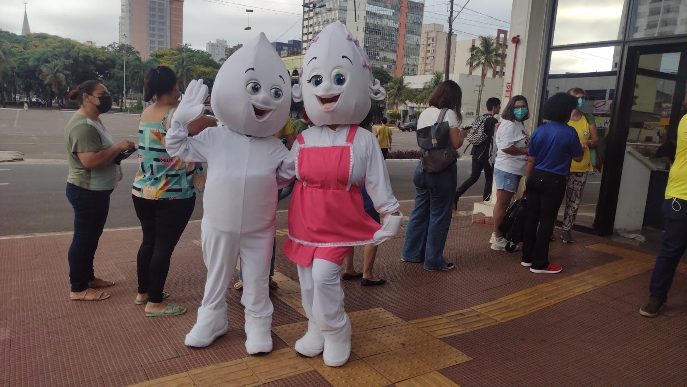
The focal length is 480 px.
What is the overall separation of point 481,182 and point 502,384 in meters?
10.9

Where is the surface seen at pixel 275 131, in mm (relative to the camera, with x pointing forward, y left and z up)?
(3193, 456, 412)

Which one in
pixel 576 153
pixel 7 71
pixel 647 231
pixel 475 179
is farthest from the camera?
pixel 7 71

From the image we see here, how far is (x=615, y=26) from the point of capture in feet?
21.0

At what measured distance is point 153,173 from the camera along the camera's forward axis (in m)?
3.50

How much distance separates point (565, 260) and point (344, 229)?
3.66m

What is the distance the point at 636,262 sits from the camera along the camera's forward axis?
18.1 feet

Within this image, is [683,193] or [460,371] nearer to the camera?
[460,371]

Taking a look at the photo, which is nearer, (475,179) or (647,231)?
(647,231)

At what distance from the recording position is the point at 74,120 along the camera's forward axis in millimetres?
3768

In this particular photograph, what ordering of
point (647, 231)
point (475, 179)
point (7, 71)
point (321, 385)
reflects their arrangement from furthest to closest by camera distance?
point (7, 71)
point (475, 179)
point (647, 231)
point (321, 385)

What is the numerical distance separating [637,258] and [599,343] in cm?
271

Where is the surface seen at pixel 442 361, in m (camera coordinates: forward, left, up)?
(3.15, -0.65, -1.11)

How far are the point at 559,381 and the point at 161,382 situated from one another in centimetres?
242

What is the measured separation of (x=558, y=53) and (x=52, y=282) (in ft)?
23.0

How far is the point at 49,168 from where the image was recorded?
12297 mm

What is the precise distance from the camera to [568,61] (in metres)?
6.95

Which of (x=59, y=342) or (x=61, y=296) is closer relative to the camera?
(x=59, y=342)

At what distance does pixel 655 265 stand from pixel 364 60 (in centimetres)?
305

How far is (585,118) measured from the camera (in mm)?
6145

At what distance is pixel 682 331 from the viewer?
12.4 feet

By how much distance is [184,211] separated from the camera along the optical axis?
11.8ft

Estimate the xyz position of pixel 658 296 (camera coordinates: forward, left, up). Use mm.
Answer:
(4020, -2654, -866)
